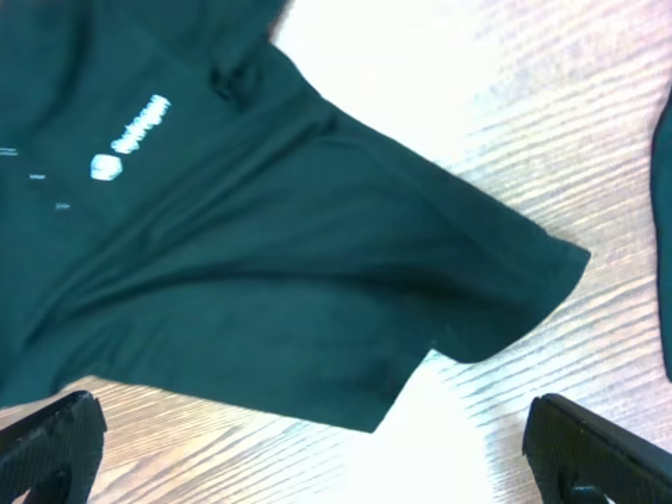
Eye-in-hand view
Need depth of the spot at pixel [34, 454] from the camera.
7.0 centimeters
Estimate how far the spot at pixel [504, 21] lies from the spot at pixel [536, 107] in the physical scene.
7.1 centimeters
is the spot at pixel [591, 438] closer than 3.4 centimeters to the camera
no
